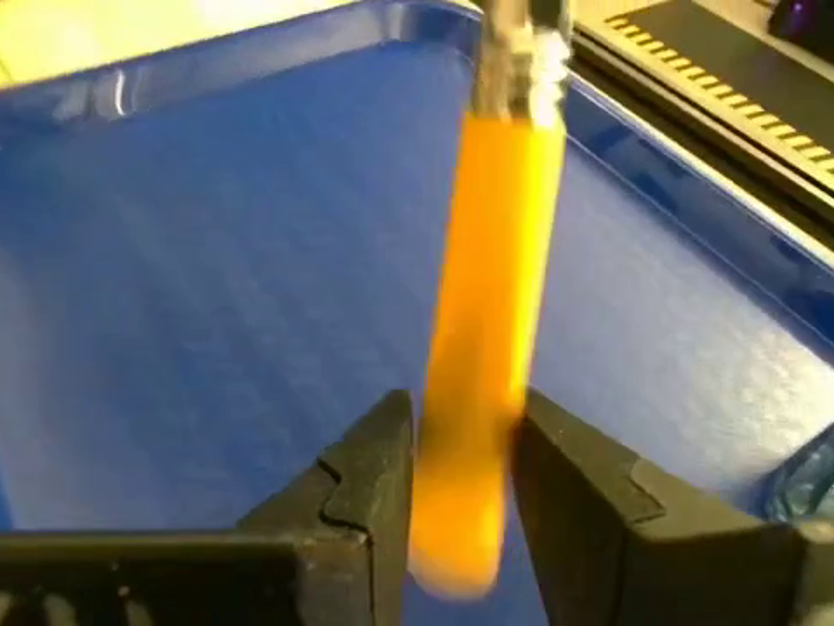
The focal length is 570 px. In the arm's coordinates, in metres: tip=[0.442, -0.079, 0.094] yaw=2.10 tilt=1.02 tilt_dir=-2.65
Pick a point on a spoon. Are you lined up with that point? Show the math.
Spoon: at (490, 296)
Spot straight below the gripper: (464, 407)
Error right in the image ≈ 0.001 m
Error up in the image ≈ 0.006 m
Image right, in the arm's axes = (cos(yaw), sin(yaw)) = (cos(2.10), sin(2.10)) = (-0.505, 0.863)
Image up, in the arm's axes = (-sin(yaw), cos(yaw)) = (-0.863, -0.505)
Move = error right × image right + error up × image up = 0.001 × (-0.505, 0.863) + 0.006 × (-0.863, -0.505) = (-0.006, -0.002) m
Goal = tip + move = (0.442, -0.079) + (-0.006, -0.002) = (0.436, -0.081) m
Distance to move = √((-0.006)² + (-0.002)²) = 0.006 m
Lined up (within 0.02 m)? 0.006 < 0.02, so yes
